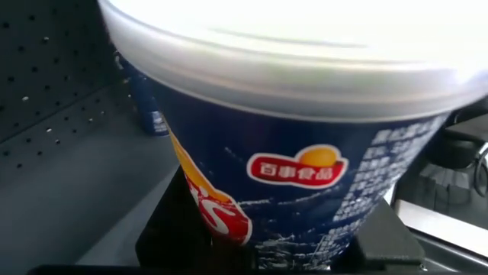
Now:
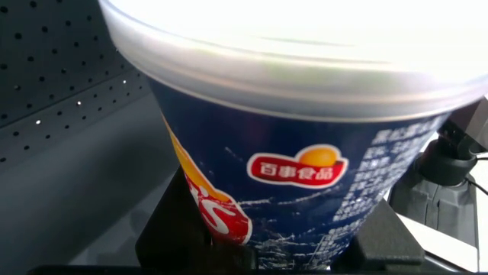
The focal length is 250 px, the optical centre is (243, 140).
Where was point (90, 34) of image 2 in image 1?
[88, 42]
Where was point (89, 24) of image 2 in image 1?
[86, 33]
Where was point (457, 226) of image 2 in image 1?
[469, 210]
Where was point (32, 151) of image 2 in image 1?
[43, 156]
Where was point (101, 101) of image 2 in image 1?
[105, 106]
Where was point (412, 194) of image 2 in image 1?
[420, 179]
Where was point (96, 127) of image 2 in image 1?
[101, 130]
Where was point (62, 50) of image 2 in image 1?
[63, 59]
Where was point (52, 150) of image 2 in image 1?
[62, 154]
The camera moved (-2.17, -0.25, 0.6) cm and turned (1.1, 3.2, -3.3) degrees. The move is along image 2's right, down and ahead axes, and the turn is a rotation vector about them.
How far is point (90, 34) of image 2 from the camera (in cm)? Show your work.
Match in image 1: (88, 42)
Lens distortion: small
With the camera's turn undone = (88, 42) rotated by (-1.1, -3.2, 3.3) degrees = (75, 35)
Disparity in x = 75 - 90 = -15 px
Pixels from centre = 75 - 243 = -168 px
Depth = (focal length · move right - pixels from centre · move ahead) / disparity = (250 · (-2.17) - (-168) · 0.6) / (-15) = (-542.5 - (-100.8)) / (-15) = -441.7 / (-15) = 29.4 cm
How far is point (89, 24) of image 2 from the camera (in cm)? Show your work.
Match in image 1: (86, 33)
Lens distortion: small
With the camera's turn undone = (86, 33) rotated by (-1.1, -3.2, 3.3) degrees = (74, 25)
Disparity in x = 74 - 89 = -15 px
Pixels from centre = 74 - 243 = -169 px
Depth = (focal length · move right - pixels from centre · move ahead) / disparity = (250 · (-2.17) - (-169) · 0.6) / (-15) = (-542.5 - (-101.4)) / (-15) = -441.1 / (-15) = 29.4 cm
